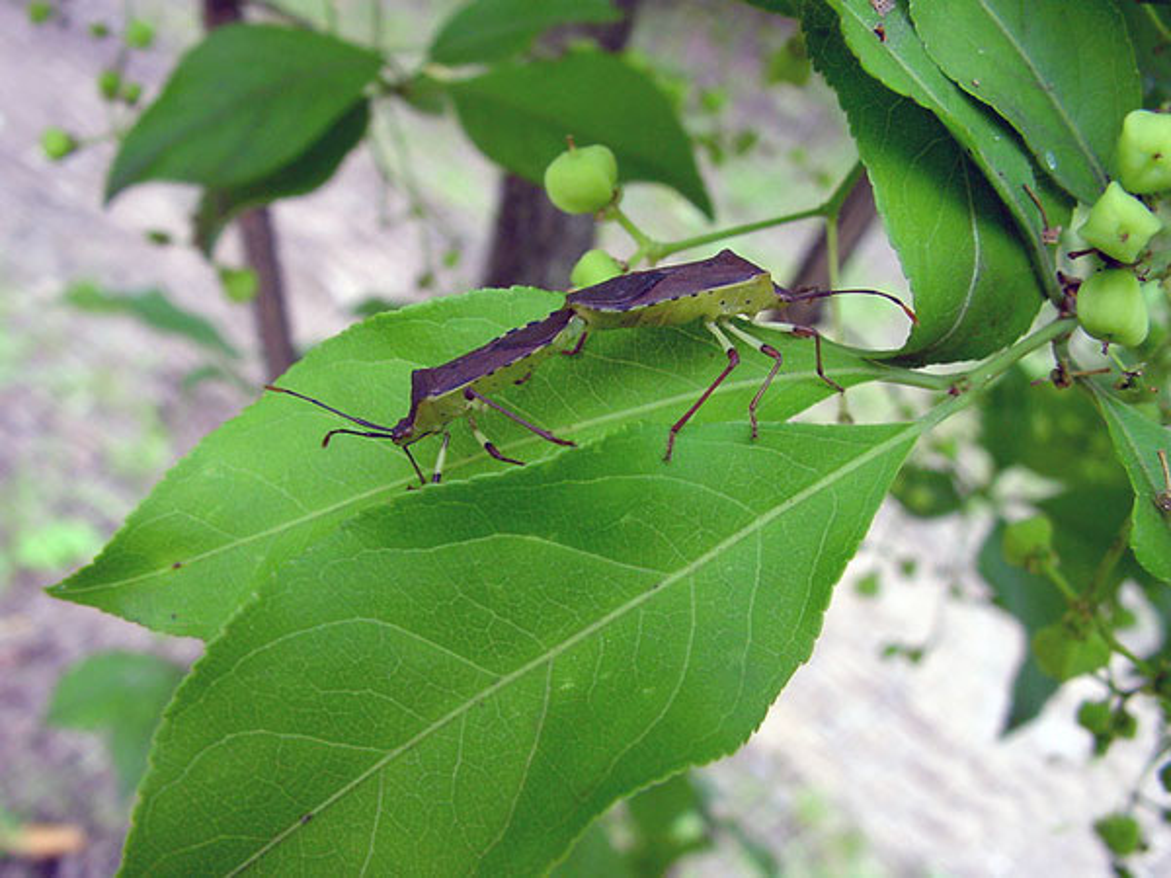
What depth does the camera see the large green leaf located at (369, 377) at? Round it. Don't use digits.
four inches
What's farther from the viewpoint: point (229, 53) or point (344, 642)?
point (229, 53)
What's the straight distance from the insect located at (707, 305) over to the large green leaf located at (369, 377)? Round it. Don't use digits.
one inch
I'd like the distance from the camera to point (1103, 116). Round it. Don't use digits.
four inches
